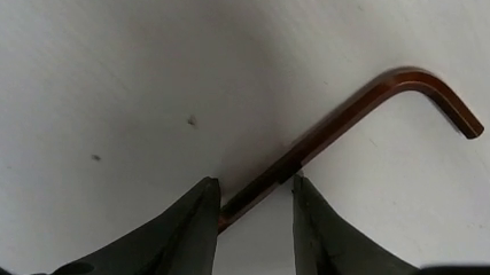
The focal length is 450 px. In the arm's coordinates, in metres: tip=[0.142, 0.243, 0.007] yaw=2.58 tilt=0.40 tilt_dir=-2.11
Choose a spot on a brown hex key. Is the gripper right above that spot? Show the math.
Brown hex key: pixel (389, 93)
Going straight down, the gripper lands at: (254, 188)
Gap right in the image ~ 0.041 m
Gap up in the image ~ 0.035 m
Image right, in the arm's axes = (cos(yaw), sin(yaw)) = (cos(2.58), sin(2.58)) = (-0.846, 0.533)
Image up, in the arm's axes = (-sin(yaw), cos(yaw)) = (-0.533, -0.846)
Move = gap right * image right + gap up * image up = 0.041 * (-0.846, 0.533) + 0.035 * (-0.533, -0.846) = (-0.053, -0.008) m
New position = tip + move = (0.142, 0.243) + (-0.053, -0.008) = (0.089, 0.235) m
Length of the move = sqrt((-0.053)**2 + (-0.008)**2) = 0.054 m
Lined up (within 0.02 m)? 0.054 >= 0.02, so no
